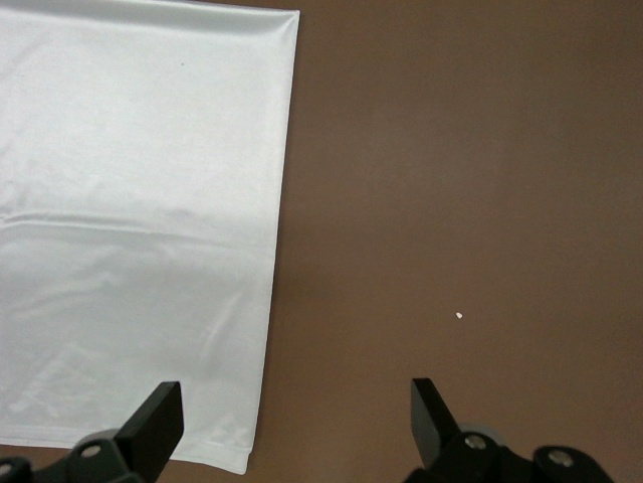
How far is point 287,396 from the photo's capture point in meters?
0.619

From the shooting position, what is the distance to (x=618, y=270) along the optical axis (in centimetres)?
58.4

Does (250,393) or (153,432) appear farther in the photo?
(250,393)

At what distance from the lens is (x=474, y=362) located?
607mm

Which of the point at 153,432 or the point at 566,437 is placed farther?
the point at 566,437

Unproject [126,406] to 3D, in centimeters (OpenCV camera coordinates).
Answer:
(-31.9, 26.3, 62.3)

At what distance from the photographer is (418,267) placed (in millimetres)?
586

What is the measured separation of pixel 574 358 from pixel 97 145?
79.3 cm

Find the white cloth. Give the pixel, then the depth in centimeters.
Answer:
[131, 201], 57.5 centimeters

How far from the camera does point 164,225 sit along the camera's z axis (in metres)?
0.580

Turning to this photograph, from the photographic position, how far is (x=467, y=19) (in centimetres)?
53.6

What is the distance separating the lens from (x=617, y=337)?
1.964ft

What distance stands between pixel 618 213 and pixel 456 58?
1.089 ft

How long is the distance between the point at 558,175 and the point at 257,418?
59.2 cm

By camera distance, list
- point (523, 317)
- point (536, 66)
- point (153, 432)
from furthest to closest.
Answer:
point (523, 317)
point (536, 66)
point (153, 432)

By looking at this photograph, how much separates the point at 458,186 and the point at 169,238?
43.7cm

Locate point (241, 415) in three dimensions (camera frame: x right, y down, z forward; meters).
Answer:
(-0.132, 0.276, 0.621)

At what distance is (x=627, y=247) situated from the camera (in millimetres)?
579
